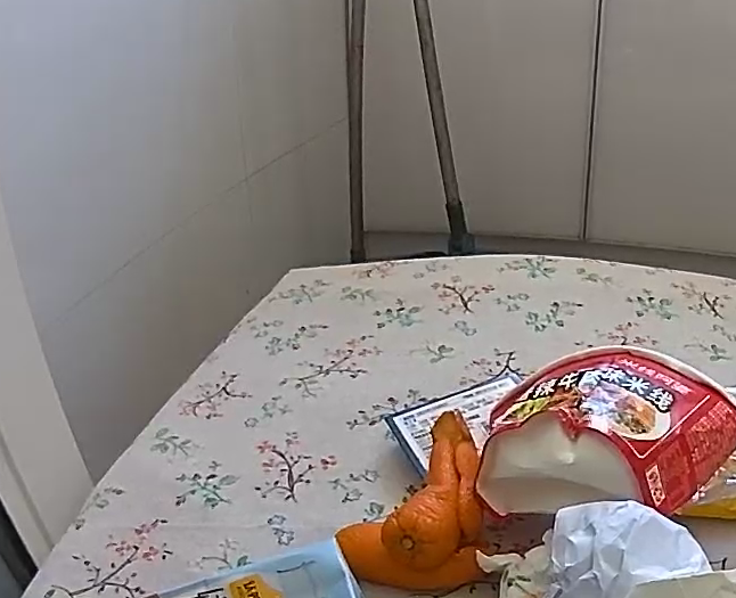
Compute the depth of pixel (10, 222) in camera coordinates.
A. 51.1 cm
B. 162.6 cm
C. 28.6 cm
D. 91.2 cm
A.
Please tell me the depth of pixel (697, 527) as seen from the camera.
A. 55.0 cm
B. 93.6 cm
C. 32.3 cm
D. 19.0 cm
C.
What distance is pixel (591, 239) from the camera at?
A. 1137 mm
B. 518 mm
A.
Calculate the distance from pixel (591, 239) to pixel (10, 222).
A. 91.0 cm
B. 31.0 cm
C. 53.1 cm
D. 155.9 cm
A.
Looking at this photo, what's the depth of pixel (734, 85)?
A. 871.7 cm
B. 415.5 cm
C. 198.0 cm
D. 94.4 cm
D.
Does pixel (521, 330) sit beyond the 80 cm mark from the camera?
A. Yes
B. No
B.
